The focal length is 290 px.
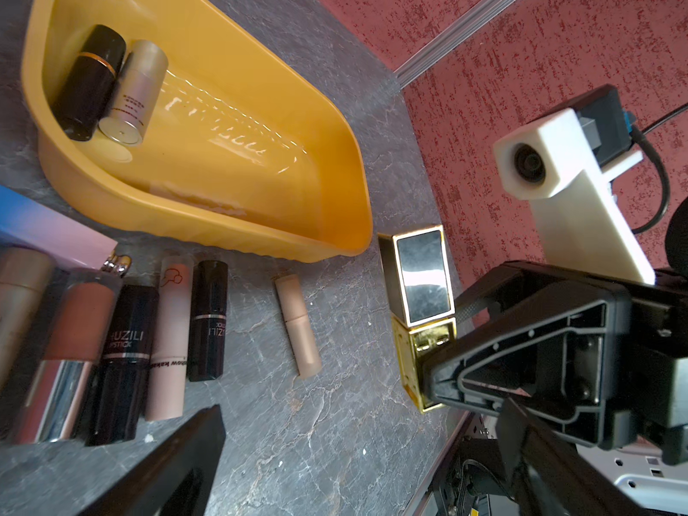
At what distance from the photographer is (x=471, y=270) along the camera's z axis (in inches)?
28.04

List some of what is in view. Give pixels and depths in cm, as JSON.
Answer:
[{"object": "gold square lipstick", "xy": [425, 291], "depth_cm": 11.9}, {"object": "storage box", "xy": [201, 213], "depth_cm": 16.5}]

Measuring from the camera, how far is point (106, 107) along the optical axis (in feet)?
0.63

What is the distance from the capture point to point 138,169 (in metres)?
0.21

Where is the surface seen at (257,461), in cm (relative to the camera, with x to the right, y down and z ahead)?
(-6.2, 13.8, 21.5)

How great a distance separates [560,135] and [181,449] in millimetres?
170

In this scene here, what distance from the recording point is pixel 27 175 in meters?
0.17

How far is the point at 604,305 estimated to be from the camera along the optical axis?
110mm

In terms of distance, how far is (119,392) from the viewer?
157 mm

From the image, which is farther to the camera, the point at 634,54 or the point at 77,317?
the point at 634,54

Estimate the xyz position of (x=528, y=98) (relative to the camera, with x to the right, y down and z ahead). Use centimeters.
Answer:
(41.2, -33.3, 61.9)

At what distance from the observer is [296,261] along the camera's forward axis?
0.30 m

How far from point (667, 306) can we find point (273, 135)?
0.32 m

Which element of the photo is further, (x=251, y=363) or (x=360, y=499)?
(x=360, y=499)

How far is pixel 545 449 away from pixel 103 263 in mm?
210

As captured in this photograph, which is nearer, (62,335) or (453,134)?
(62,335)

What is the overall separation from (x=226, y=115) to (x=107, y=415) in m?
0.23

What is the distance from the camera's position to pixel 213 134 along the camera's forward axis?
262 millimetres
